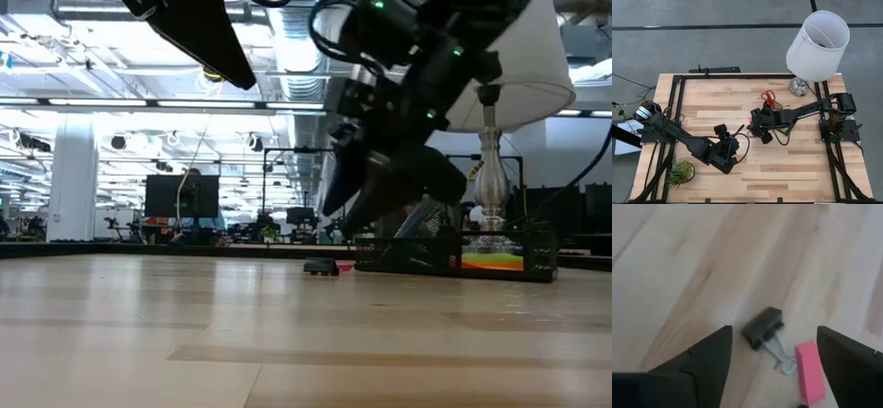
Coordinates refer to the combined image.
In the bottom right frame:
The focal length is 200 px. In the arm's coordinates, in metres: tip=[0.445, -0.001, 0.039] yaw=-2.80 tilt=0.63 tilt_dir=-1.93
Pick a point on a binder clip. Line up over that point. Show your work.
Binder clip: pixel (763, 326)
Where the gripper would land: (741, 327)
Error right in the image ≈ 0.016 m
Error up in the image ≈ 0.001 m
Image right, in the arm's axes = (cos(yaw), sin(yaw)) = (cos(-2.80), sin(-2.80)) = (-0.942, -0.335)
Image up, in the arm's axes = (-sin(yaw), cos(yaw)) = (0.335, -0.942)
Move = error right × image right + error up × image up = 0.016 × (-0.942, -0.335) + 0.001 × (0.335, -0.942) = (-0.015, -0.006) m
New position = tip + move = (0.445, -0.001) + (-0.015, -0.006) = (0.430, -0.007) m
Length of the move = √((-0.015)² + (-0.006)²) = 0.016 m
Already lined up (within 0.02 m)? 0.016 < 0.02, so yes
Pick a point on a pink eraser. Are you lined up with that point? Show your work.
Pink eraser: pixel (810, 364)
Where the gripper would land: (741, 327)
Error right in the image ≈ 0.064 m
Error up in the image ≈ -0.034 m
Image right, in the arm's axes = (cos(yaw), sin(yaw)) = (cos(-2.80), sin(-2.80)) = (-0.942, -0.335)
Image up, in the arm's axes = (-sin(yaw), cos(yaw)) = (0.335, -0.942)
Move = error right × image right + error up × image up = 0.064 × (-0.942, -0.335) + (-0.034) × (0.335, -0.942) = (-0.072, 0.011) m
New position = tip + move = (0.445, -0.001) + (-0.072, 0.011) = (0.373, 0.010) m
Length of the move = √((-0.072)² + 0.011²) = 0.073 m
Lined up (within 0.02 m)? 0.073 ≥ 0.02, so no
